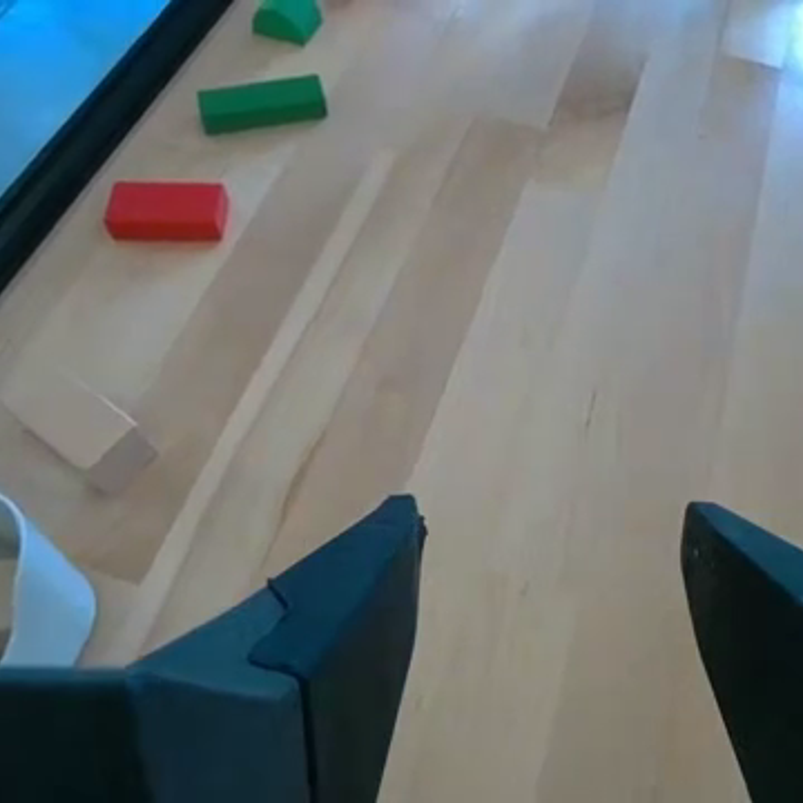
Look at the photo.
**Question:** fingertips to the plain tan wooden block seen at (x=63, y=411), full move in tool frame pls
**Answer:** Left 7.9 inches, down 2.2 inches and forward 8.0 inches

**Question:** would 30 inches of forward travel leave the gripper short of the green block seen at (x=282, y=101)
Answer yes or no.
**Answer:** No

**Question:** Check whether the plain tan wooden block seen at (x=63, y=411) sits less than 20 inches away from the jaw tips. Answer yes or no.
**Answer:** Yes

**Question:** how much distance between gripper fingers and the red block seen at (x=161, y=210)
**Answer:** 14.5 inches

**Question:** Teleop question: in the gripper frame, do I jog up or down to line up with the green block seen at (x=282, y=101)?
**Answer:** Up

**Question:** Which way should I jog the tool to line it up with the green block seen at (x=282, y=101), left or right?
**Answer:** Left

